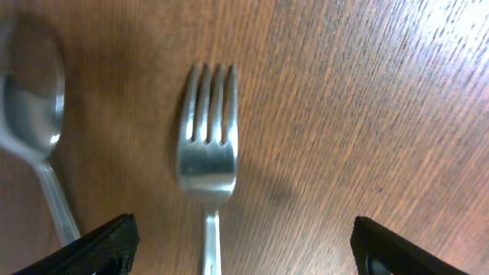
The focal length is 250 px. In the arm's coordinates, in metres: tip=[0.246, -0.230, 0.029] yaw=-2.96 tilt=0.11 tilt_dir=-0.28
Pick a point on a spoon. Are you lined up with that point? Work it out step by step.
Spoon: pixel (31, 59)
Where the gripper would land: (249, 178)
Error right in the image ≈ -0.102 m
Error up in the image ≈ 0.057 m
Image right, in the arm's axes = (cos(yaw), sin(yaw)) = (cos(-2.96), sin(-2.96)) = (-0.984, -0.181)
Image up, in the arm's axes = (-sin(yaw), cos(yaw)) = (0.181, -0.984)
Move = error right * image right + error up * image up = -0.102 * (-0.984, -0.181) + 0.057 * (0.181, -0.984) = (0.111, -0.038) m
Target = tip + move = (0.246, -0.230) + (0.111, -0.038) = (0.357, -0.268) m
Distance to move = sqrt(0.111^2 + (-0.038)^2) = 0.117 m
Lined up (within 0.02 m)? 0.117 >= 0.02, so no
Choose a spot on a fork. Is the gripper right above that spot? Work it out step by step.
Fork: pixel (208, 137)
Where the gripper would land: (249, 178)
Error right in the image ≈ -0.020 m
Error up in the image ≈ 0.023 m
Image right, in the arm's axes = (cos(yaw), sin(yaw)) = (cos(-2.96), sin(-2.96)) = (-0.984, -0.181)
Image up, in the arm's axes = (-sin(yaw), cos(yaw)) = (0.181, -0.984)
Move = error right * image right + error up * image up = -0.020 * (-0.984, -0.181) + 0.023 * (0.181, -0.984) = (0.024, -0.019) m
Target = tip + move = (0.246, -0.230) + (0.024, -0.019) = (0.270, -0.249) m
Distance to move = sqrt(0.024^2 + (-0.019)^2) = 0.031 m
Lined up (within 0.02 m)? 0.031 >= 0.02, so no
